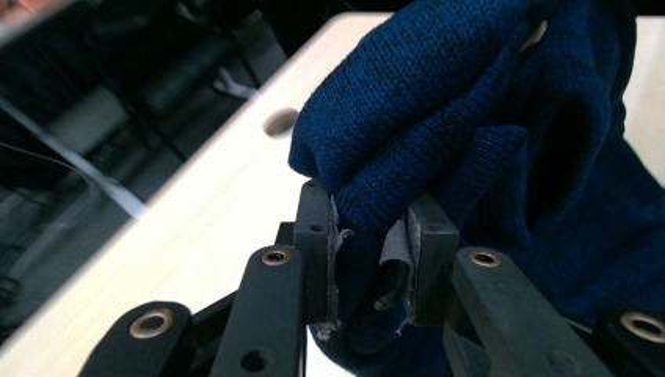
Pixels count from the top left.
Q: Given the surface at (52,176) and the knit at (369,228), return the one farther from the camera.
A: the surface at (52,176)
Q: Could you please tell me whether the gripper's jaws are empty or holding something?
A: The gripper's jaws are holding part of a piece of fabric.
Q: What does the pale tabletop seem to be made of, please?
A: Wood or a wood-like laminate
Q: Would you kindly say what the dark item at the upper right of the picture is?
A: It is a dark blue piece of knitted fabric, possibly a garment.
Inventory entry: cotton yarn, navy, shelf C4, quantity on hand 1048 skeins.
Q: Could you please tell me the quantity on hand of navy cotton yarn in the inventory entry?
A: The quantity on hand is 1048 skeins.
